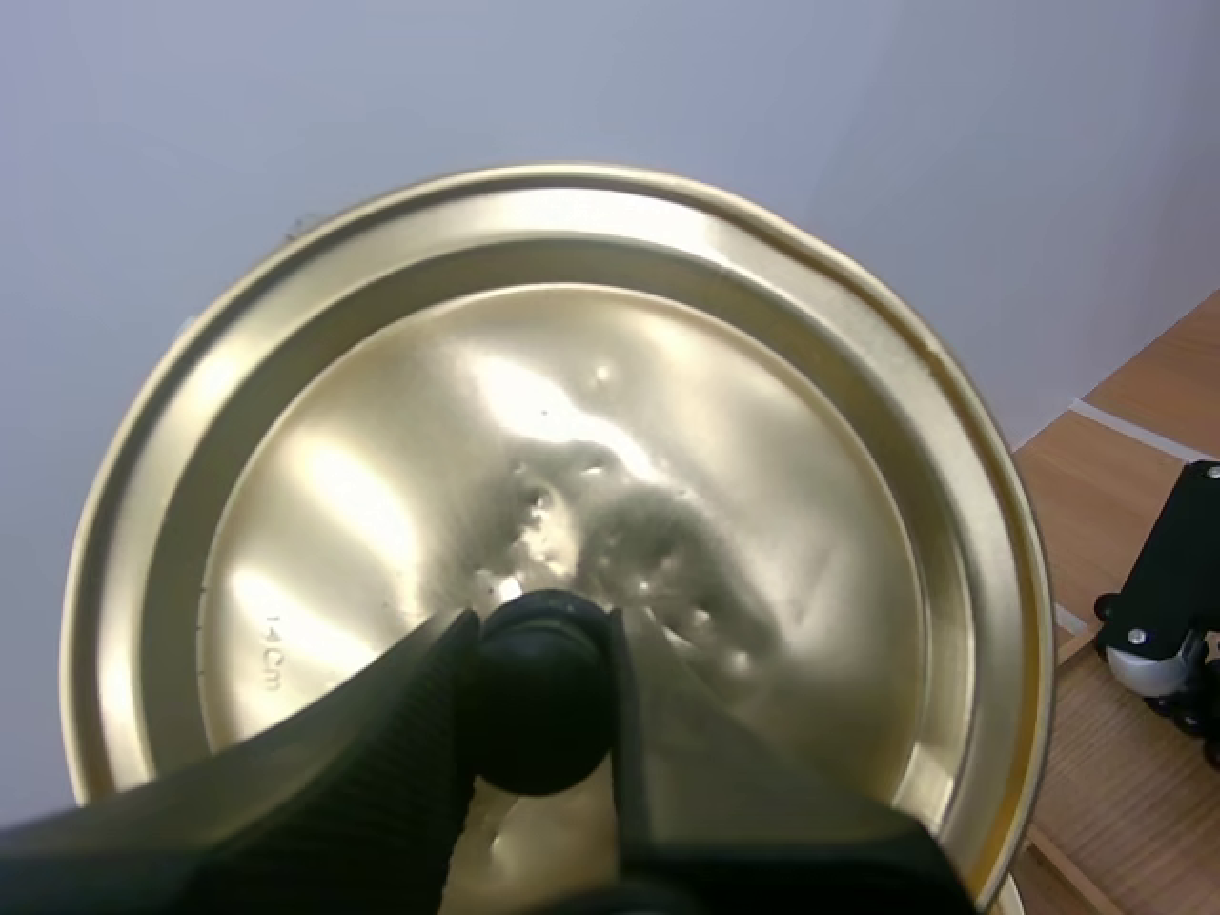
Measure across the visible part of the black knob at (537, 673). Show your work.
Actual size ≈ 3.4 cm
Edge pixels: (537, 591), (537, 795)
Size in the image = 795 − 591 = 204 px
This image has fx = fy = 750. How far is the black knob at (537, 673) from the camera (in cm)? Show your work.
Depth = focal length × actual size ÷ size in the image = 750 × 3.4 ÷ 204 = 12.5 cm
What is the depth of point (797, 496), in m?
0.149
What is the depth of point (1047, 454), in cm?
59.8
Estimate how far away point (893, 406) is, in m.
0.140
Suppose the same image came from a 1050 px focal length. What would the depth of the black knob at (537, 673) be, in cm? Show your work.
Depth = focal length × actual size ÷ size in the image = 1050 × 3.4 ÷ 204 = 17.5 cm
